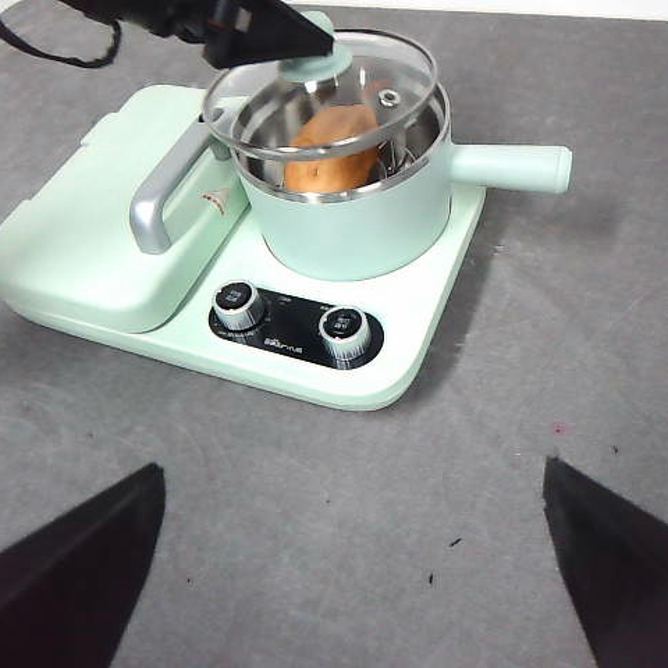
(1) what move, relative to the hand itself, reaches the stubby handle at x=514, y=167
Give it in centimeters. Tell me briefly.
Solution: 10.8 cm right, 2.2 cm up and 33.0 cm forward, gripper frame.
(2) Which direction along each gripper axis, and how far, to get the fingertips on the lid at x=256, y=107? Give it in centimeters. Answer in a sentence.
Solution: In the end effector's own frame, reaching the lid at x=256, y=107 takes a move of 6.9 cm left, 5.9 cm up and 36.7 cm forward.
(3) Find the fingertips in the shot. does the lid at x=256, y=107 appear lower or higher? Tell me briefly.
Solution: In the shot, the lid at x=256, y=107 appears higher than the fingertips.
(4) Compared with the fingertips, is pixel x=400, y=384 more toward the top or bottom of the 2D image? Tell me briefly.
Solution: Pixel x=400, y=384 is closer to the top edge than the fingertips.
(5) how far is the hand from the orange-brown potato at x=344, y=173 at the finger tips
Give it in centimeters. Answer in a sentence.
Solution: The fingertips are 33.5 cm from the orange-brown potato at x=344, y=173.
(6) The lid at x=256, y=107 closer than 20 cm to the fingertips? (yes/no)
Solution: no
